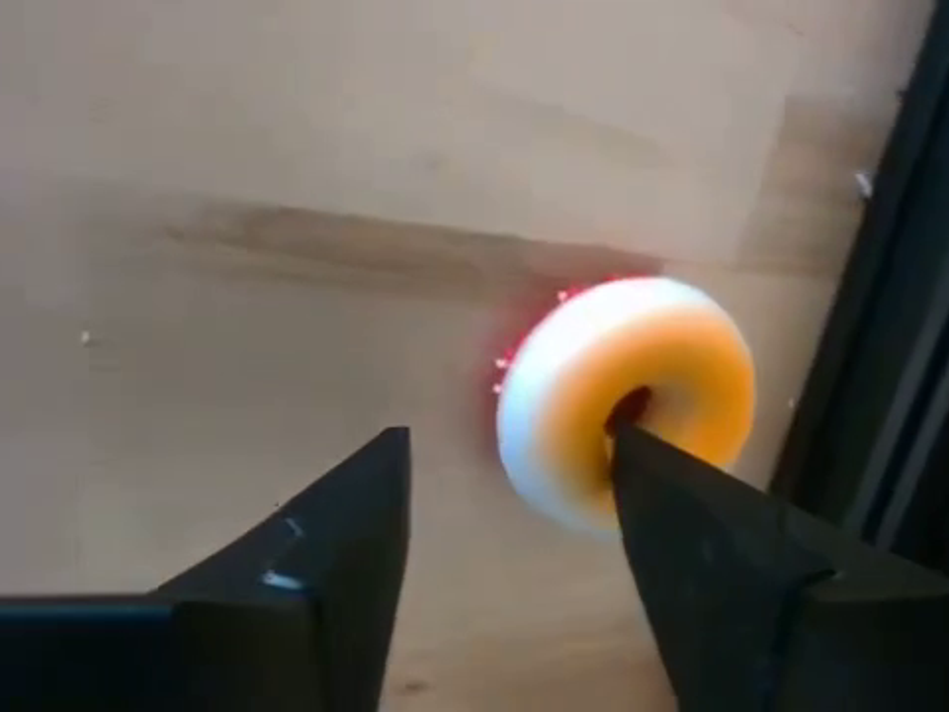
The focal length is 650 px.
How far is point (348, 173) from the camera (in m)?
0.10
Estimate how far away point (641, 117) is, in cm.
11.6
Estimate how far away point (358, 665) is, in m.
0.07
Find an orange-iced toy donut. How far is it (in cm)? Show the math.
Location: (637, 347)
Endpoints: (504, 463), (738, 332)
Size in the image = √((738 - 504)² + (463 - 332)²) = 268 px
Real size ≈ 4.9 cm
Depth = focal length × real size / size in the image = 650 × 4.9 / 268 = 11.9 cm
